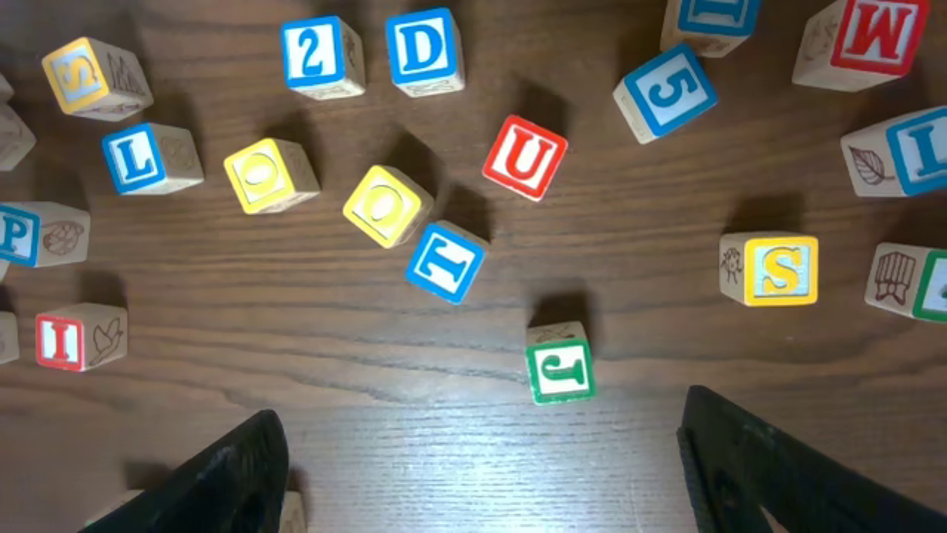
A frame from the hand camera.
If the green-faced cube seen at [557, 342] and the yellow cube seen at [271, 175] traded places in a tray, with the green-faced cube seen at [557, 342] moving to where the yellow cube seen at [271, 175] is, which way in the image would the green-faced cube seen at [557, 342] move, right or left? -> Left.
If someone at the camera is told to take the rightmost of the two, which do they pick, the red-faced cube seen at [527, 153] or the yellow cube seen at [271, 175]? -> The red-faced cube.
